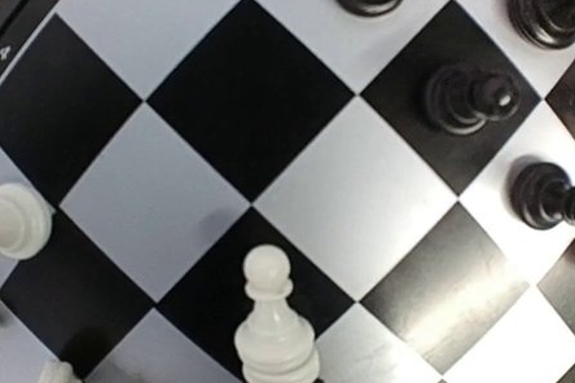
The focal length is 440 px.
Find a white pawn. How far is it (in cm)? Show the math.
Pixel: (275, 338)
Opposite edges: (236, 332), (297, 314)
Size in pixels = √((297 - 236)² + (332 - 314)²) = 64 px
Actual size ≈ 1.2 cm
Distance from the camera = focal length × actual size / size in pixels = 440 × 1.2 / 64 = 8.2 cm
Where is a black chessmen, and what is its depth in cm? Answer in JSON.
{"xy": [551, 4], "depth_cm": 7.5}
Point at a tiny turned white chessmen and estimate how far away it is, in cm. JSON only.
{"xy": [13, 225], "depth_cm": 8.2}
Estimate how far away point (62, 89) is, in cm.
8.8
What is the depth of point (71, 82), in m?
0.09
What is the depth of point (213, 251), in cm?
9.1
